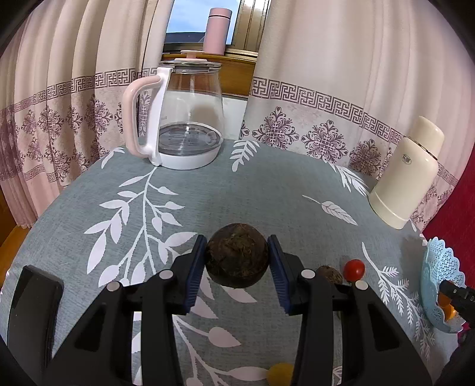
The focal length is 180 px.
Input: For the dark brown round fruit located at <236, 251>, is its width over 20 mm?
A. No B. Yes
Output: B
Input: How far from the camera would you say the dark brown round fruit located at <236, 251> is?
A. 101 mm B. 186 mm
Output: A
Input: Work out how far the cherry tomato located at <353, 271> is from the camera's viewpoint.
A. 44 mm B. 172 mm C. 87 mm
Output: B
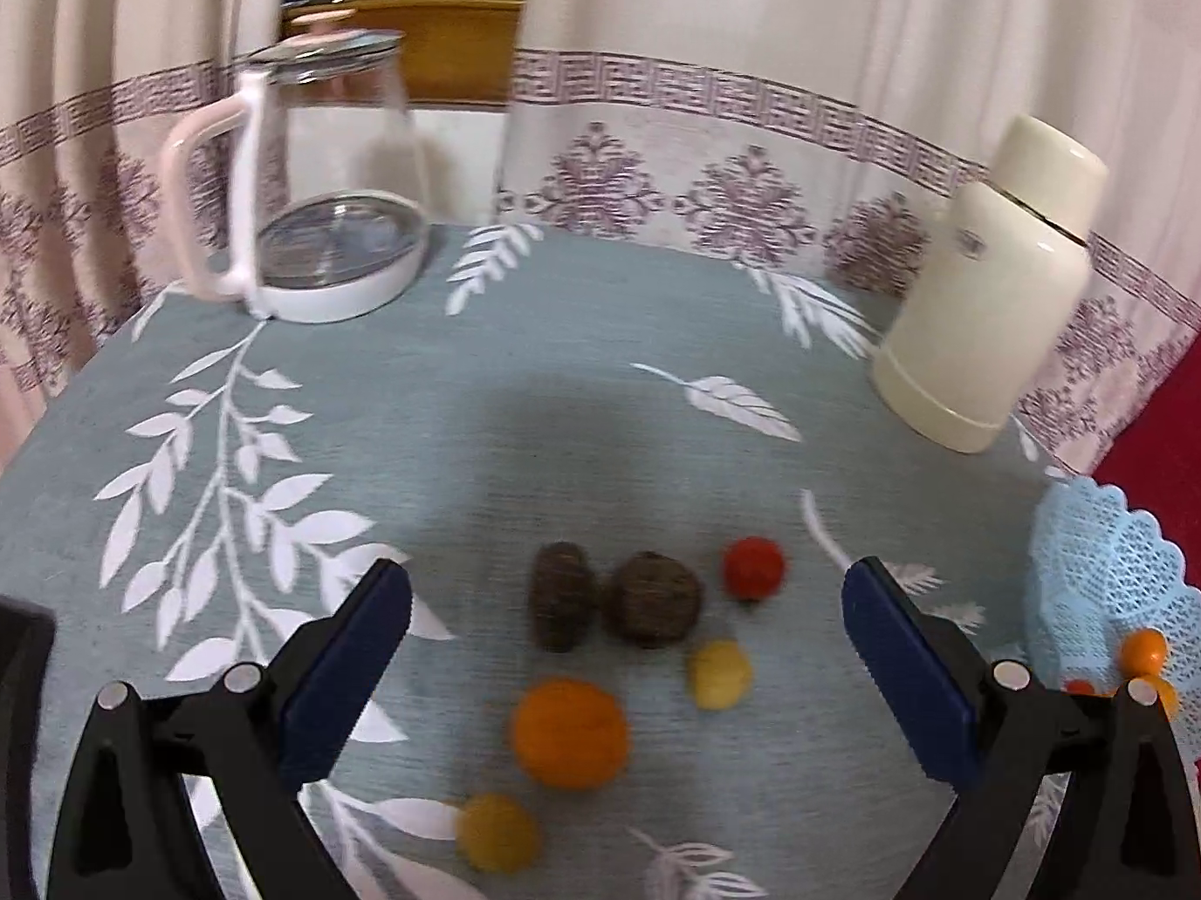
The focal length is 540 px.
Input: For the dark brown fruit located at <654, 596>, is its width over 16 mm?
A. Yes B. No
Output: A
Input: How far from the camera would you say the small red tomato located at <756, 565> is?
A. 113 mm B. 424 mm C. 219 mm
Output: C
Input: Work out how far the yellowish fruit located at <722, 675> is from the camera's viewpoint.
A. 601 mm B. 181 mm C. 99 mm D. 330 mm
Output: B
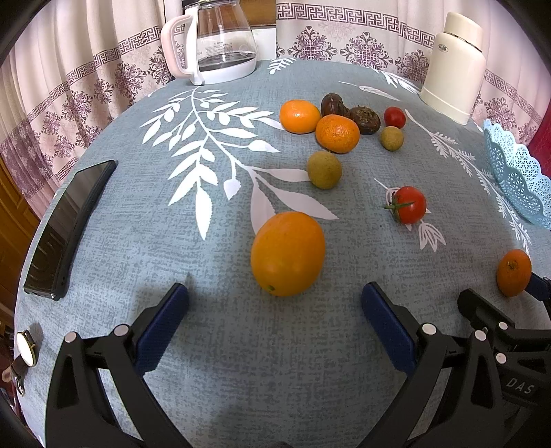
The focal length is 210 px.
Input: For the larger orange located at <288, 252>, is its width over 10 mm?
A. No B. Yes
Output: B
Input: How far from the camera would you say the large smooth orange located at <299, 115> is?
A. 181 mm B. 103 mm
Output: A
Input: Work out how far the larger orange located at <288, 252> is from the camera's viewpoint.
A. 91 mm B. 49 mm
Output: A
